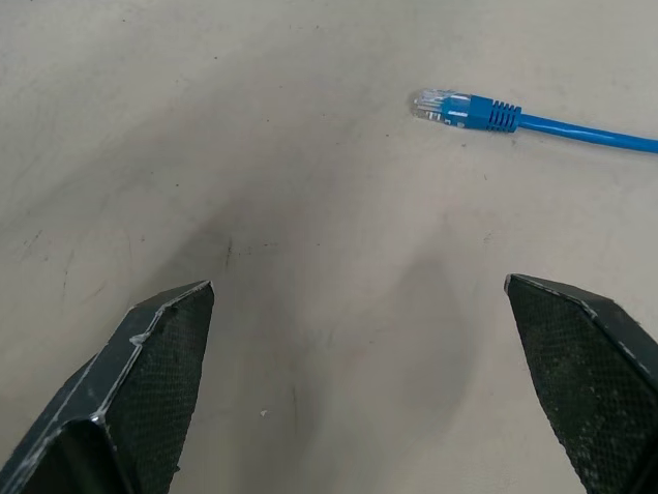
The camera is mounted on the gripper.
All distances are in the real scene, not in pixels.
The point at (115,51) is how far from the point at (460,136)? 5.7 inches.
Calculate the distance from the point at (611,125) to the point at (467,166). 2.6 inches.
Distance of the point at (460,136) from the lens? 6.1 inches.
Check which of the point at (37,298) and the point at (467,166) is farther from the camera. The point at (467,166).
